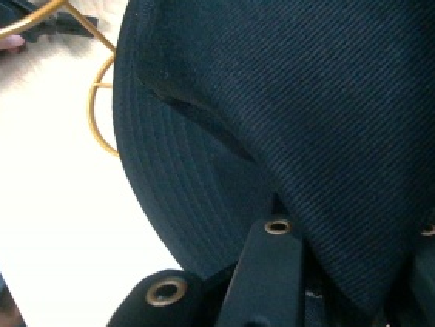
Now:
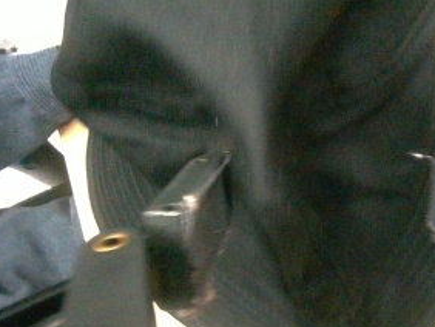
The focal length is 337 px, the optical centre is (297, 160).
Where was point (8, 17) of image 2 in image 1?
out of view
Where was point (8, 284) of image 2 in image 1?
out of view
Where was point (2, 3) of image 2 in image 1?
out of view
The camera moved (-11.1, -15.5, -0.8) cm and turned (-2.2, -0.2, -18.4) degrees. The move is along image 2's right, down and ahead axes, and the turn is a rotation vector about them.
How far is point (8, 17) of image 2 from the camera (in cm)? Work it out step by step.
In image 1: out of view, so can't triangulate
Depth ≈ 122.6 cm
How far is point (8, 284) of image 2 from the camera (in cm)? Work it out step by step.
In image 1: out of view, so can't triangulate
Depth ≈ 33.3 cm
